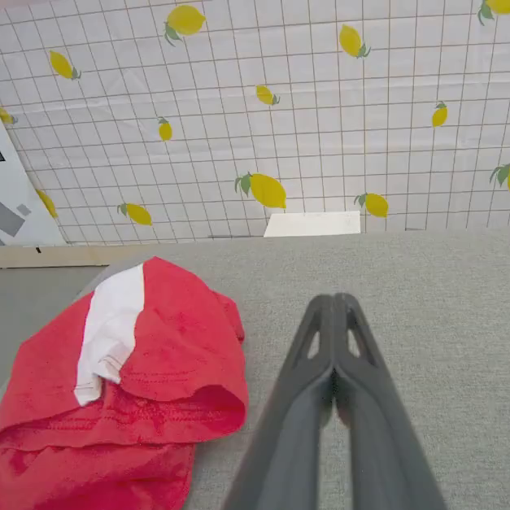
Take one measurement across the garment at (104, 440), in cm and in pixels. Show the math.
True size ~ 12.0 cm
Edges: (1, 402), (191, 473)
Apparent size = sqrt((191 - 1)**2 + (473 - 402)**2) = 203 px
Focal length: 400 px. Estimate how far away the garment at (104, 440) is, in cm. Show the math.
Depth = focal length * true size / apparent size = 400 * 12.0 / 203 = 23.6 cm
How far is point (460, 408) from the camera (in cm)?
26.2
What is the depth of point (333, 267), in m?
0.414
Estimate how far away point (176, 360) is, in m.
0.254
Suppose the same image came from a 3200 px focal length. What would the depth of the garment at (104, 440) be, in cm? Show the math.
Depth = focal length * true size / apparent size = 3200 * 12.0 / 203 = 189.2 cm
